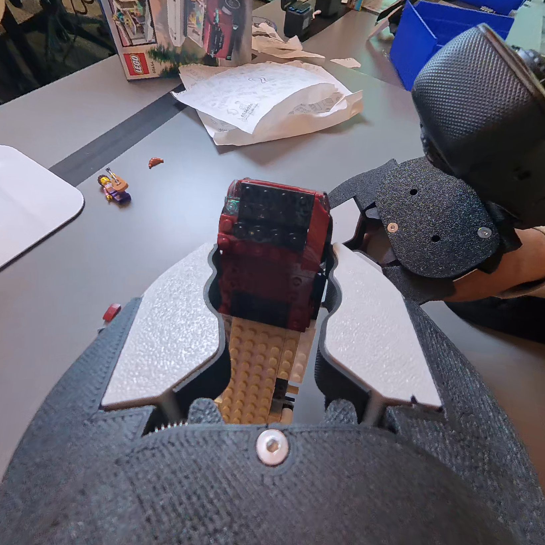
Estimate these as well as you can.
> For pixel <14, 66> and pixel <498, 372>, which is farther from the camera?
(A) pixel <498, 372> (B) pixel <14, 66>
B
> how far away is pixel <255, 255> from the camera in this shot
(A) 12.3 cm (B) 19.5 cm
A
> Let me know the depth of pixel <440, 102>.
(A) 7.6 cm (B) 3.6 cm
A
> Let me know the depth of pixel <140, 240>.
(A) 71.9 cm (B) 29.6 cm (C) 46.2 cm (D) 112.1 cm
B
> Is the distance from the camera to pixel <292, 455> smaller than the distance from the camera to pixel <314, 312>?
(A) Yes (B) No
A
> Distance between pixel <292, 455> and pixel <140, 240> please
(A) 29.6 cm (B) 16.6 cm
A
